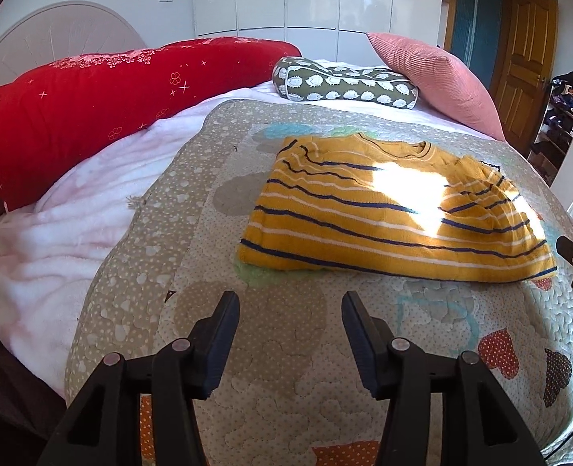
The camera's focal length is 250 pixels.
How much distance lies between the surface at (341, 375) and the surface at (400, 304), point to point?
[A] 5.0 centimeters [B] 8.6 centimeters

B

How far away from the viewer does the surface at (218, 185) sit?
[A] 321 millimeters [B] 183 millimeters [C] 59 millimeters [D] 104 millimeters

A

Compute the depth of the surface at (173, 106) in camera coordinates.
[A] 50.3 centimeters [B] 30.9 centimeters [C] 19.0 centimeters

A

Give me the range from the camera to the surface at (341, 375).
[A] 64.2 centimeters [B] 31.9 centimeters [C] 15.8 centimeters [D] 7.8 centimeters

C

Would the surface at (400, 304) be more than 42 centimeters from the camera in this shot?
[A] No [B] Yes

A

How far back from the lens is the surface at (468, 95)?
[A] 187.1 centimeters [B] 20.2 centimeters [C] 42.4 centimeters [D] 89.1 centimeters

C

